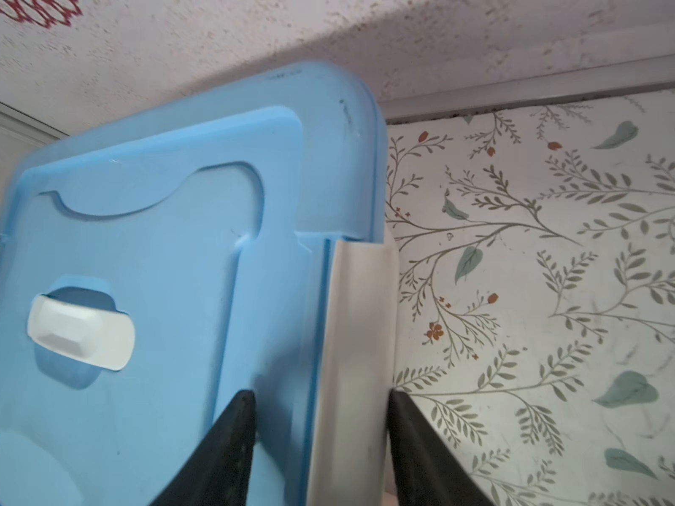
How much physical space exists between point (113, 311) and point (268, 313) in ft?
0.316

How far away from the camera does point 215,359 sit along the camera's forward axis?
10.7 centimetres

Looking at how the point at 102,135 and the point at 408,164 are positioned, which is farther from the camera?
the point at 408,164

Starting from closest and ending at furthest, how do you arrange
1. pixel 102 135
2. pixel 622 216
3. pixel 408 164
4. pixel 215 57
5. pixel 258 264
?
1. pixel 258 264
2. pixel 102 135
3. pixel 622 216
4. pixel 408 164
5. pixel 215 57

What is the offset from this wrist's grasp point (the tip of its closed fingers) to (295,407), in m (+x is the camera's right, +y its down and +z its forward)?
(-0.006, -0.005, -0.011)

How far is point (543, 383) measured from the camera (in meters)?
0.211

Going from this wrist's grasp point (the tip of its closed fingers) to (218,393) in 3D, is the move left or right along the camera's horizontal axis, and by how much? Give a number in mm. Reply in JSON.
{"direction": "left", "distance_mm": 38}

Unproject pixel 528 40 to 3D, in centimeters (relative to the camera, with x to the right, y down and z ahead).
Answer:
(16.3, -17.1, 24.8)

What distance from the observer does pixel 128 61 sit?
33.5 centimetres

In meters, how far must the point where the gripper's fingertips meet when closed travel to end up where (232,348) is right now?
0.038

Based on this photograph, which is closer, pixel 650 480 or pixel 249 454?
pixel 249 454

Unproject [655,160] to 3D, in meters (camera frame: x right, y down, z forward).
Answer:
(0.223, -0.061, 0.210)

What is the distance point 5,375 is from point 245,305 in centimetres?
19.8

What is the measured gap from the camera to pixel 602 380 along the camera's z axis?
0.654 feet

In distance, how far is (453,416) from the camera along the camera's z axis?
0.228m

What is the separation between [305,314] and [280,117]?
7.9 cm

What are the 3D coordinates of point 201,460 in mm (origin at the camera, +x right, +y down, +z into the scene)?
(-31, 44, 64)

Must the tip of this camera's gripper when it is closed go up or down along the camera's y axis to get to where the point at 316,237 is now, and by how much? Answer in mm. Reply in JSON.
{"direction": "up", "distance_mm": 53}

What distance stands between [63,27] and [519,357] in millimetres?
548

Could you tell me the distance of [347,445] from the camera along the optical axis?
8.3cm

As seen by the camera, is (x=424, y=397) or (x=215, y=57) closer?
(x=424, y=397)

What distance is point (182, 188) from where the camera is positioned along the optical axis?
0.441 ft

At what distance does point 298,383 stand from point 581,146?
272 millimetres

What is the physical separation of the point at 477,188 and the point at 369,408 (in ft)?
0.728

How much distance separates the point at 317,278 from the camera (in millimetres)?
91

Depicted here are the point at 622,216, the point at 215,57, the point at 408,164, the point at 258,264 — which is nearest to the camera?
the point at 258,264

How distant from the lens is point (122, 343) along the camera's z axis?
0.428 ft
